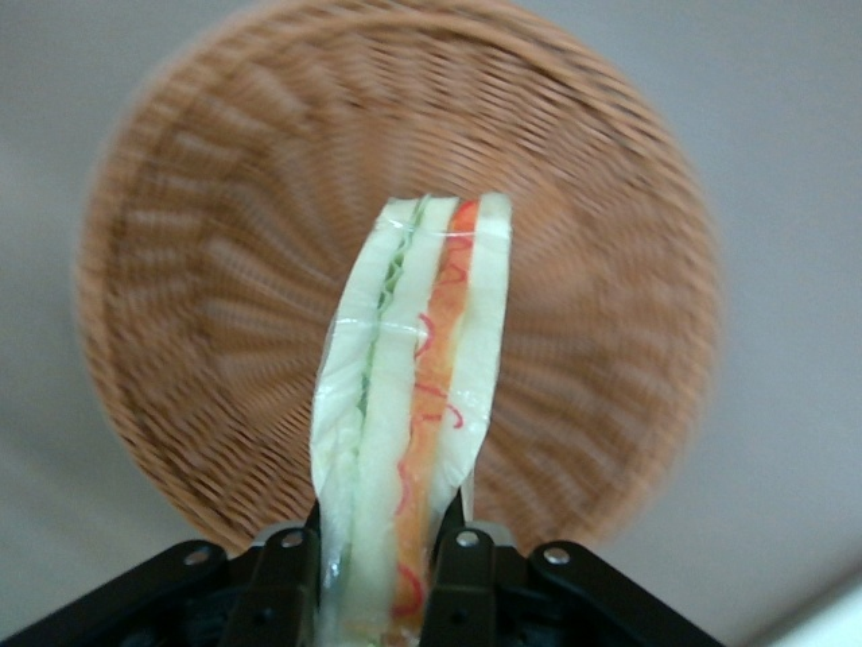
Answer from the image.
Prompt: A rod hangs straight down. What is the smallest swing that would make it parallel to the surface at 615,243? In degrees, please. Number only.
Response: 44

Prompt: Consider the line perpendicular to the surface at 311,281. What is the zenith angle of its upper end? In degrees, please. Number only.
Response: 2

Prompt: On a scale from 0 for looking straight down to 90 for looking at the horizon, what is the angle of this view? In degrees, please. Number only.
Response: 16

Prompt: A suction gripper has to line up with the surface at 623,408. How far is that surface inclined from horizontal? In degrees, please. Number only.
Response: 52

